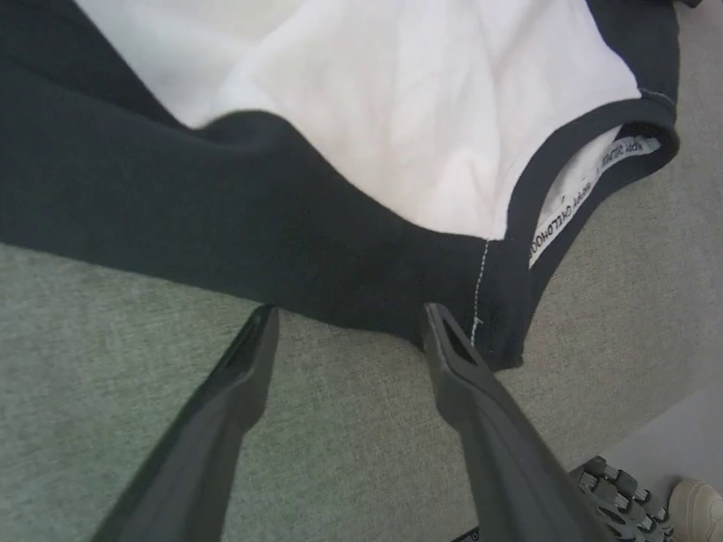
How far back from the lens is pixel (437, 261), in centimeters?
About 14.1 centimeters
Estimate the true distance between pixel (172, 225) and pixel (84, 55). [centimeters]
About 5.1 centimeters
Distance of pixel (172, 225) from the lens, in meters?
About 0.106 meters
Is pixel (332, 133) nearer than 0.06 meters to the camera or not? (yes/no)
No
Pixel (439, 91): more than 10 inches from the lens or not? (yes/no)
No
